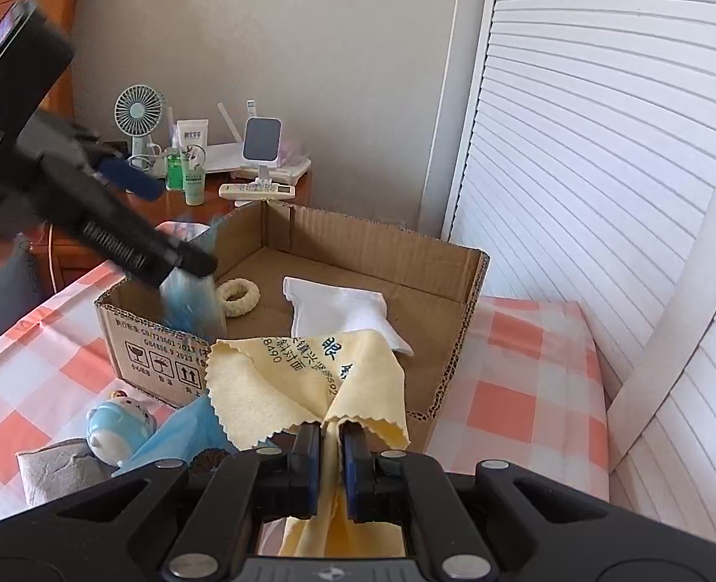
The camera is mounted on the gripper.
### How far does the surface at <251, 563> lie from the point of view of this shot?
2.1 inches

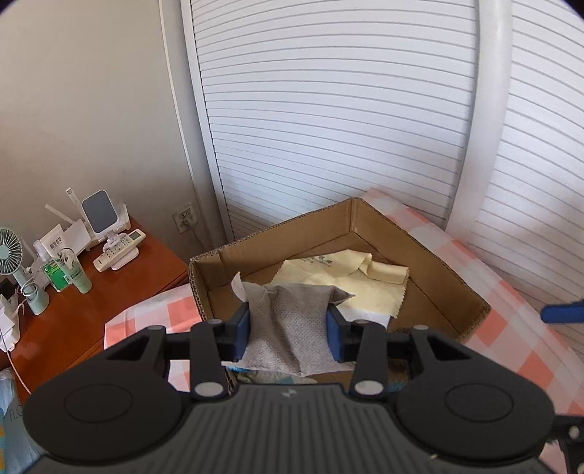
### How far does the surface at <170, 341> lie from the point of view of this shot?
3.5 inches

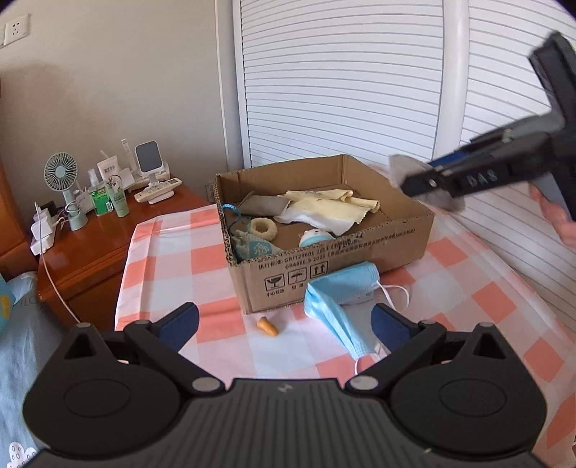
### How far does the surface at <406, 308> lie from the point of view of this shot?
11.2 inches

